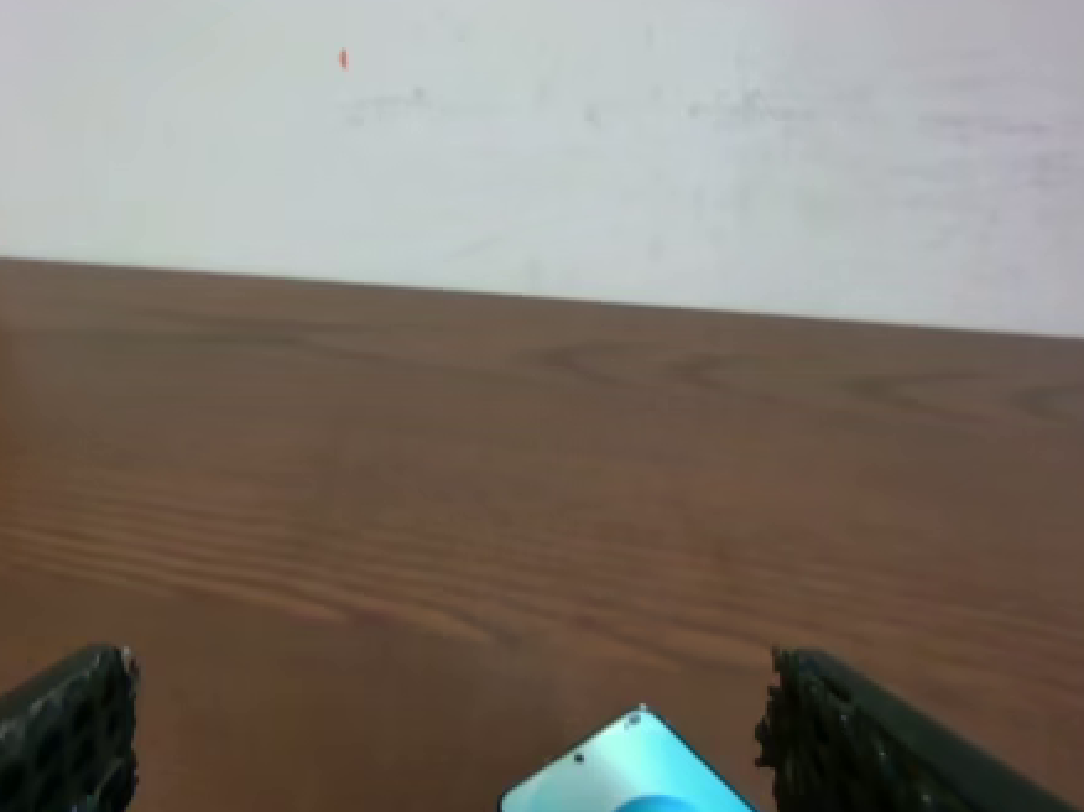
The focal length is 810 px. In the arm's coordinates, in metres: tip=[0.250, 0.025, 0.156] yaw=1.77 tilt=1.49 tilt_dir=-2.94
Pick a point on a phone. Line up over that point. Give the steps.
Phone: at (627, 795)
Spot straight below the gripper: below the picture
Offset right in the picture: about 0.058 m
Offset up in the picture: about 0.092 m
Picture right, in the arm's axes = (cos(yaw), sin(yaw)) = (cos(1.77), sin(1.77)) = (-0.198, 0.980)
Picture up, in the arm's axes = (-sin(yaw), cos(yaw)) = (-0.980, -0.198)
Move = offset right * picture right + offset up * picture up = 0.058 * (-0.198, 0.980) + 0.092 * (-0.980, -0.198) = (-0.102, 0.039) m
New position = tip + move = (0.250, 0.025) + (-0.102, 0.039) = (0.148, 0.064) m
Length of the move = sqrt((-0.102)^2 + 0.039^2) = 0.109 m
Lined up to begin with (within 0.02 m)? 0.109 >= 0.02, so no
